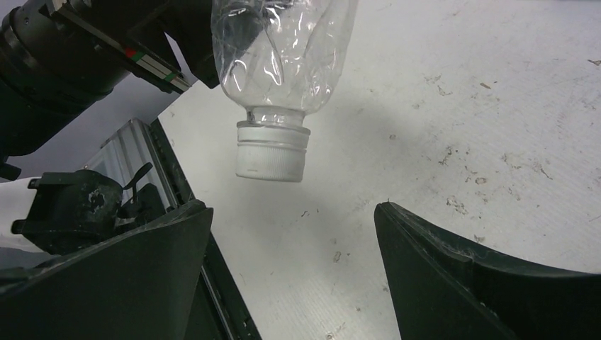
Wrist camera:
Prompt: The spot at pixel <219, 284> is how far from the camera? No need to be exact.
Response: 35 centimeters

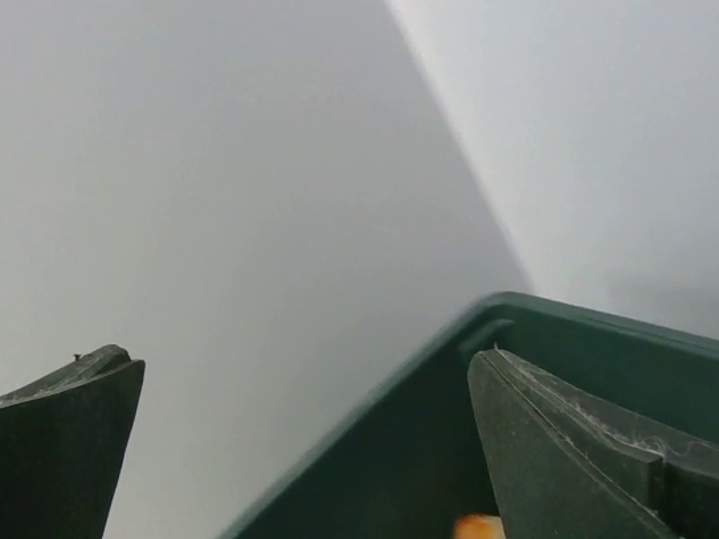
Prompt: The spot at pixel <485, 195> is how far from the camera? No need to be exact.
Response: 50 centimeters

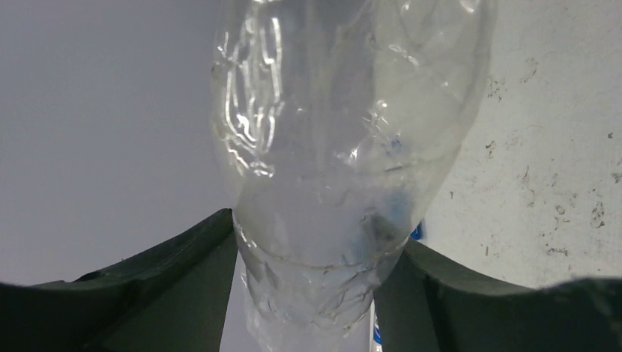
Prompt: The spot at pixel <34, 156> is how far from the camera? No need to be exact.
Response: 59 centimeters

